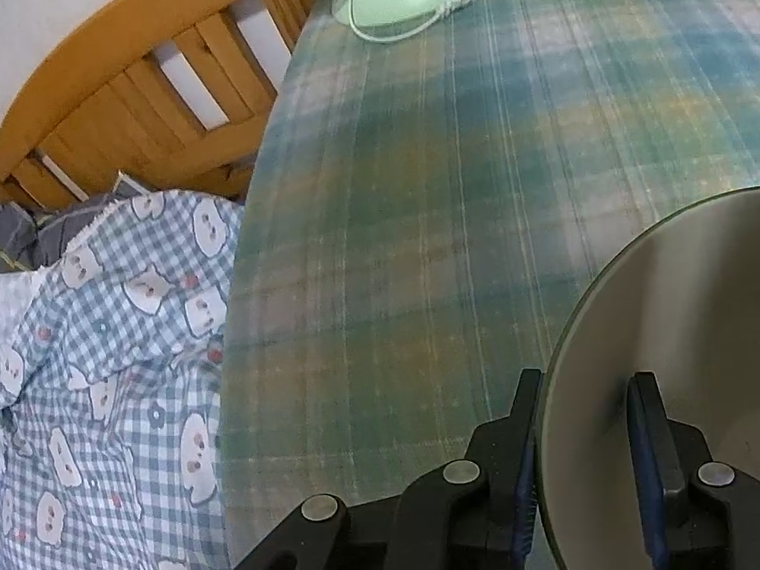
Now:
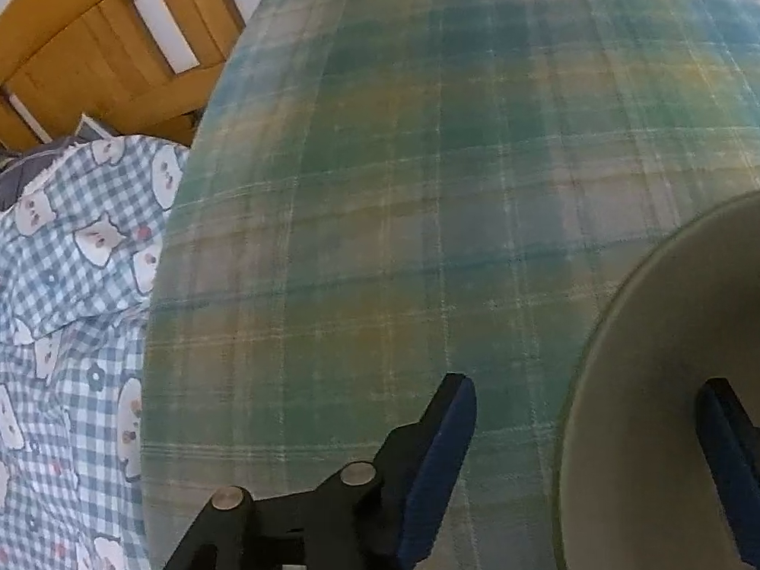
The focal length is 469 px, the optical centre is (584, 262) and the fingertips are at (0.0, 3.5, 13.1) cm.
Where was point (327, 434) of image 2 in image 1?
[388, 438]
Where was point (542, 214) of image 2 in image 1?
[552, 248]
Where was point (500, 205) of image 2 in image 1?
[518, 243]
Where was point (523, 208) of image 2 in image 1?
[536, 244]
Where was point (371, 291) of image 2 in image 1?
[418, 323]
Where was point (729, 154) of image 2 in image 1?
[711, 181]
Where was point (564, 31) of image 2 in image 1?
[562, 82]
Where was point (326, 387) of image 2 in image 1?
[386, 402]
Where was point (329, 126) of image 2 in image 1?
[367, 185]
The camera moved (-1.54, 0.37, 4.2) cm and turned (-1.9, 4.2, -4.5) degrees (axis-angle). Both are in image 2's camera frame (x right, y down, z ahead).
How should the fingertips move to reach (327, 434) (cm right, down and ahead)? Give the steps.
Match in image 1: (388, 438)
Lens distortion: too large to triangulate
Depth ~ 15.2 cm
Right of the camera ~ -9.9 cm
Down from the camera ~ 6.6 cm
Offset = (right, down, depth) - fingertips = (-9.9, 6.6, 15.2) - (0.0, 3.5, 13.1) = (-9.9, 3.1, 2.1) cm
Between the fingers? no
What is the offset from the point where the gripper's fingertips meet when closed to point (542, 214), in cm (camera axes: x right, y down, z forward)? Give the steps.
Match in image 1: (552, 248)
Lens distortion: small
With the camera's turn undone = (552, 248) rotated by (1.9, -4.2, 4.5) degrees = (519, 228)
Shift in x = 519 - 542 = -23 px
Pixels from centre = 519 - 584 = -65 px
Depth = (focal length * move right - pixels from centre * move ahead) / shift = (469 * (-1.54) - (-65) * 4.2) / (-23) = (-722.26 - (-273)) / (-23) = -449.26 / (-23) = 19.5 cm
Right of the camera = (x - centre x) * depth / focal length = (542 - 584) * 19.5 / 469 = -1.7 cm
Down from the camera = (y - centre y) * depth / focal length = (214 - 262) * 19.5 / 469 = -2.0 cm
Offset = (right, down, depth) - fingertips = (-1.7, -2.0, 19.5) - (0.0, 3.5, 13.1) = (-1.7, -5.5, 6.4) cm
Between the fingers? no
